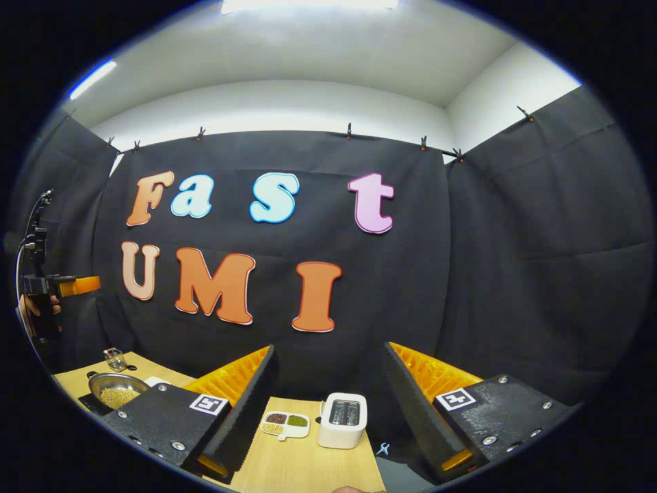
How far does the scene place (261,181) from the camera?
0.748 metres

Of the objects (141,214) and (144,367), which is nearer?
(144,367)

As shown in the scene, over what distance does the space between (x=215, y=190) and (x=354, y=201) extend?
512 mm

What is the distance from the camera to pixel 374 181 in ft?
2.420

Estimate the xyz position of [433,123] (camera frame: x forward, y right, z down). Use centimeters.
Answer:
(83.0, 49.2, -66.9)

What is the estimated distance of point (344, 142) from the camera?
784mm

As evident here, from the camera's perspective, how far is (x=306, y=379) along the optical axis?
62.4cm

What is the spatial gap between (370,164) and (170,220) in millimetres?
803

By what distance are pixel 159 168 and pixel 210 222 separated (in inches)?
18.18

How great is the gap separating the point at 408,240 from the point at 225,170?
2.377ft

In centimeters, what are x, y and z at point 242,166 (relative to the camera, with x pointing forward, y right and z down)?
(77.0, -32.1, -35.4)

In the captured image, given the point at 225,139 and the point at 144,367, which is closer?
the point at 144,367

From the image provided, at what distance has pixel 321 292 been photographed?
0.679 m

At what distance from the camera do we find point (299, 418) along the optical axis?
1.544ft

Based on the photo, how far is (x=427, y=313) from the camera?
634 millimetres

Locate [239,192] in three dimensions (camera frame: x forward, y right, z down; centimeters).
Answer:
(75.6, -32.0, -23.2)

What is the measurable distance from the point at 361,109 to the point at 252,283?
3.212 ft

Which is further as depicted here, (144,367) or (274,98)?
(274,98)

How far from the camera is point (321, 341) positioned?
64.7 cm

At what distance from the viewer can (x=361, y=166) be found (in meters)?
0.766

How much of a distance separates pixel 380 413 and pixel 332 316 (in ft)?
1.525
